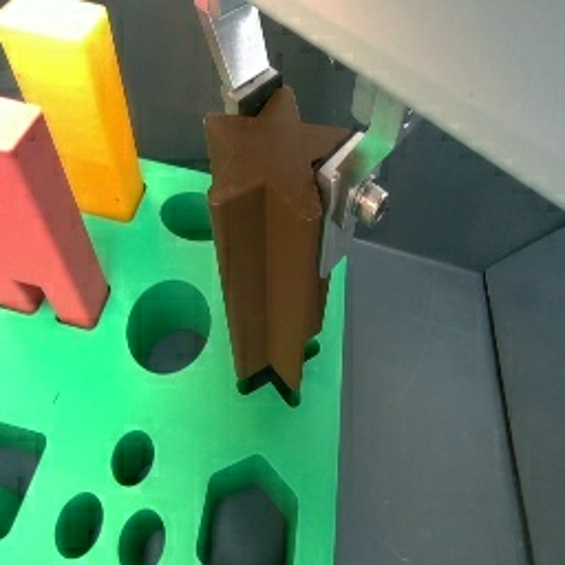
The spot at x=446, y=115 appears at a camera distance of 6.8 centimetres.
Comparing how far the spot at x=285, y=270 and the spot at x=524, y=513 are from the camera, the nearer is the spot at x=285, y=270.
The camera is separated from the spot at x=47, y=382 by 19.6 centimetres.
